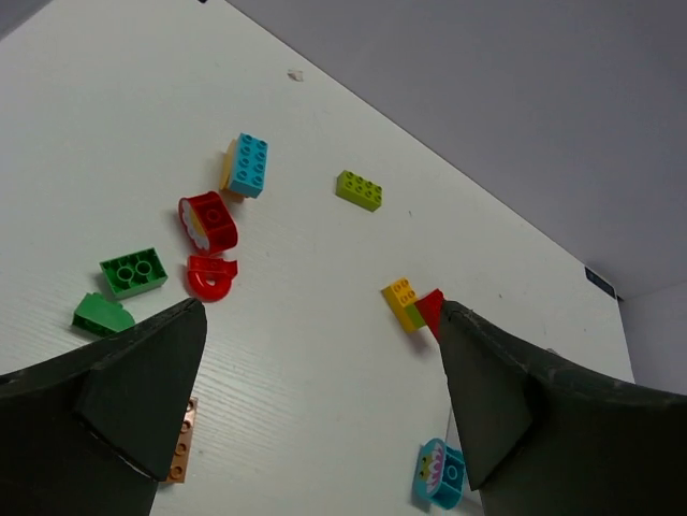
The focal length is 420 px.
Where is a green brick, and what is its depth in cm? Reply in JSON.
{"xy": [354, 188], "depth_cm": 56.6}
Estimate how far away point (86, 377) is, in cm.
8.0
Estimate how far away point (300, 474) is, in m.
0.395
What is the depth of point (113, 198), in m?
0.403
